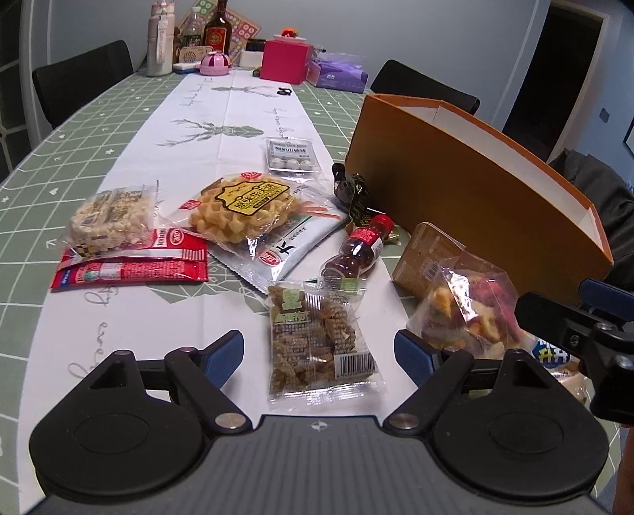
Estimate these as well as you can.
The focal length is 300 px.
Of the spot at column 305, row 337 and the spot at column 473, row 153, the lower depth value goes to the spot at column 305, row 337.
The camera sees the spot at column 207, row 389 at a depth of 7 centimeters.
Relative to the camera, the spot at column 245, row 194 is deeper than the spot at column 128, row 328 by 7 centimeters.
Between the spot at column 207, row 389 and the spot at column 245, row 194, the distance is 19 centimeters.
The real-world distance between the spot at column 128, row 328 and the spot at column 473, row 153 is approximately 30 centimeters.
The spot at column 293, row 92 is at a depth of 62 centimeters.
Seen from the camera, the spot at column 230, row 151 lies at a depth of 35 centimeters.
